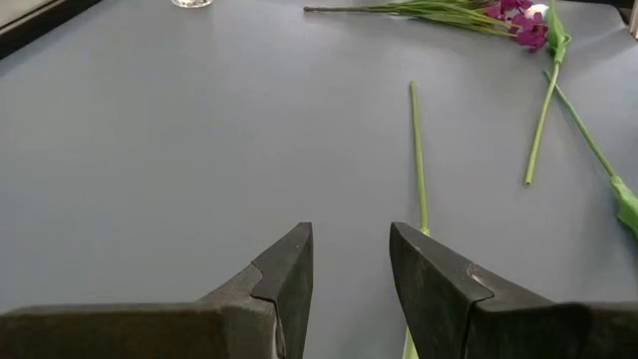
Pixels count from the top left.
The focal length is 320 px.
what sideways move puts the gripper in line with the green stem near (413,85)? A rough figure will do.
right by 8 cm

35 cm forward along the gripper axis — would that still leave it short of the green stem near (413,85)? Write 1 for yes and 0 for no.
0

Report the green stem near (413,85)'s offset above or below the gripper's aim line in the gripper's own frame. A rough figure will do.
up by 4 cm

